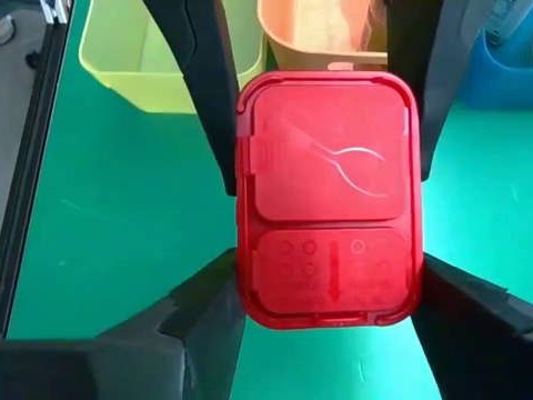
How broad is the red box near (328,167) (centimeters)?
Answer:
Close to 4.6 cm.
